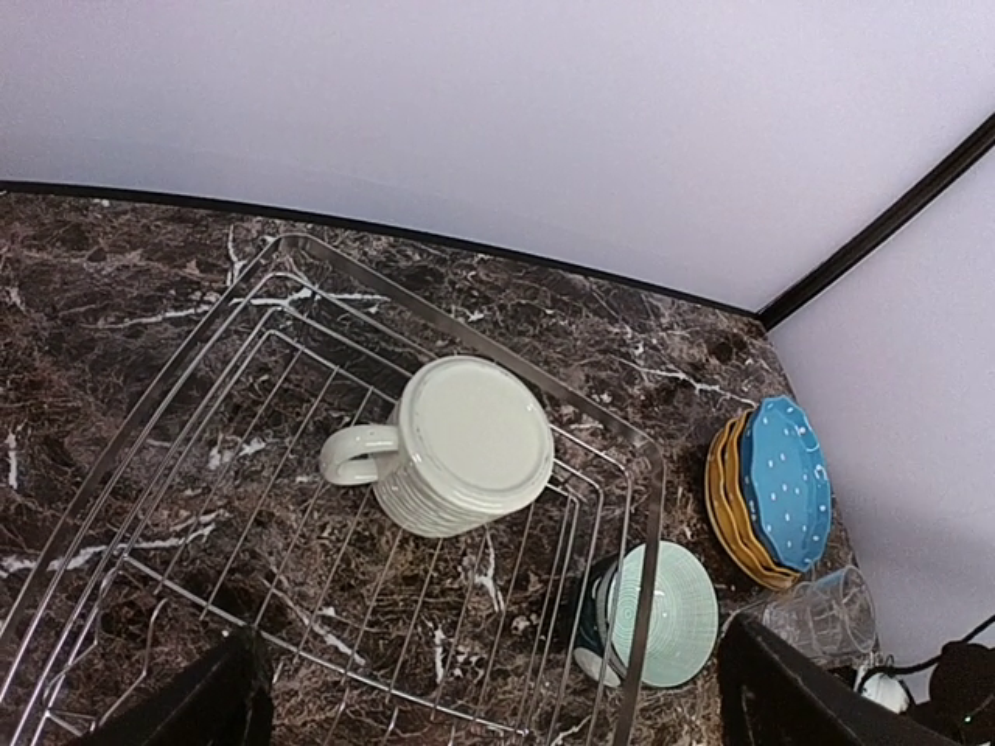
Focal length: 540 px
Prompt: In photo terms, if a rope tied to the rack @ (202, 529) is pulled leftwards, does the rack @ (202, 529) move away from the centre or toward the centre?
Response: away from the centre

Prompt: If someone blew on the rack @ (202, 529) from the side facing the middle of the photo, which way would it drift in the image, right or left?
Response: left

